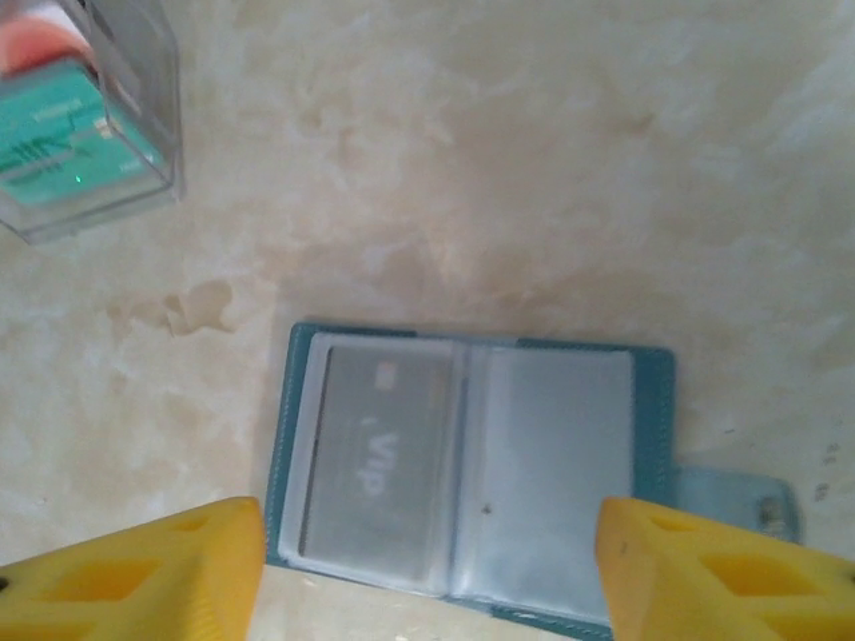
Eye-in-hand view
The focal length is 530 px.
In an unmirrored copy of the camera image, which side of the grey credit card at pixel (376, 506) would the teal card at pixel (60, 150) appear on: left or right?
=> Left
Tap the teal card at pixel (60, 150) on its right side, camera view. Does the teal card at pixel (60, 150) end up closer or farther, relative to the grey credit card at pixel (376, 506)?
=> Farther
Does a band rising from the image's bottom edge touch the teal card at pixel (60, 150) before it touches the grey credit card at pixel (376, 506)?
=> No
